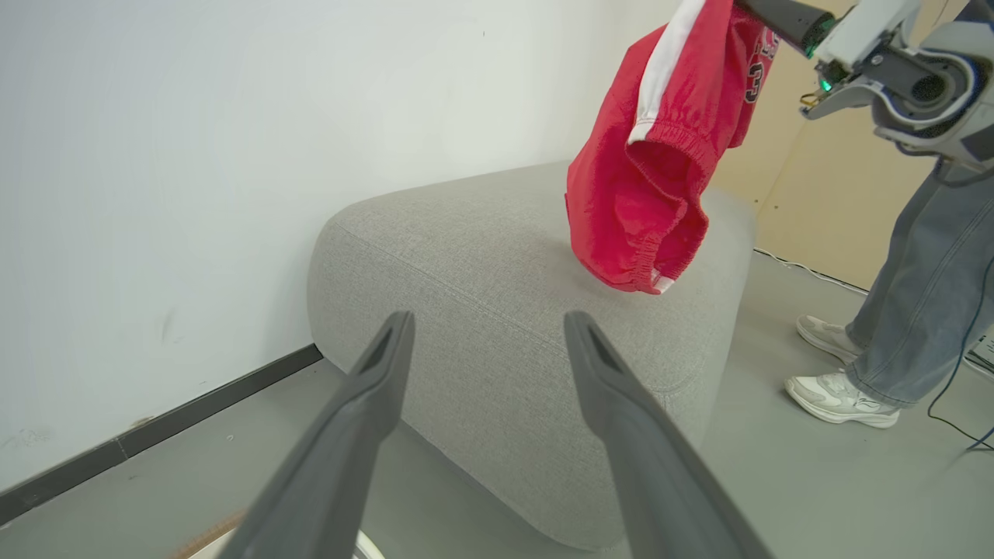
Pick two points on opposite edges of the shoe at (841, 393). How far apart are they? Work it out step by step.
Real size ≈ 10.5 cm
Endpoints: (839, 422), (844, 373)
Size in pixels = √((844 − 839)² + (422 − 373)²) = 49 px
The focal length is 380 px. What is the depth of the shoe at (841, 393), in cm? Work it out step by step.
Distance from the camera = focal length × real size ÷ size in pixels = 380 × 10.5 ÷ 49 = 81.4 cm
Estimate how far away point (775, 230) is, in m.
1.626
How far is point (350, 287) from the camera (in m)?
0.478
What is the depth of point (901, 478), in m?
0.686
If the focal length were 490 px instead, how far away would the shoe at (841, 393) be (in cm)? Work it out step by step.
Distance from the camera = focal length × real size ÷ size in pixels = 490 × 10.5 ÷ 49 = 105.0 cm
